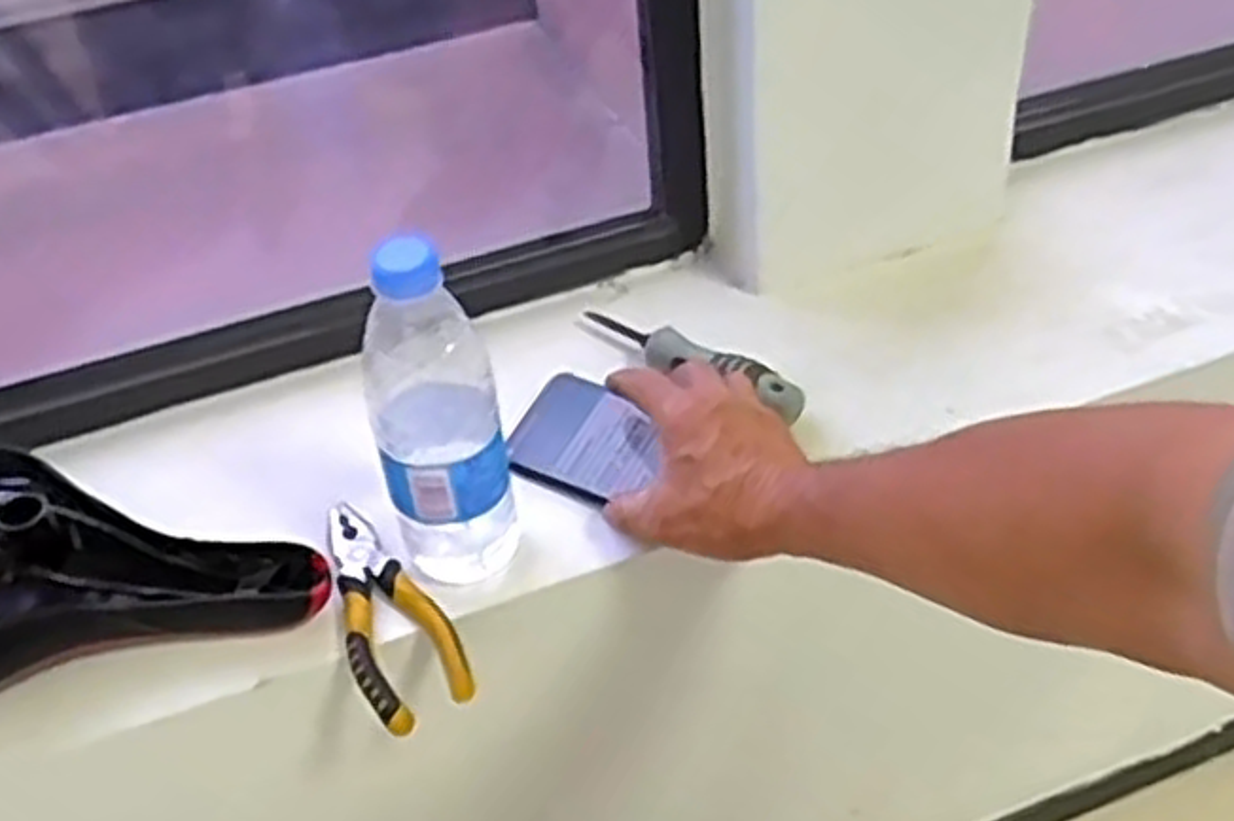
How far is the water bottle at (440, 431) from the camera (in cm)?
61.9
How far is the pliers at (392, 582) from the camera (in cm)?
66.0
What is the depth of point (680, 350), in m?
0.763
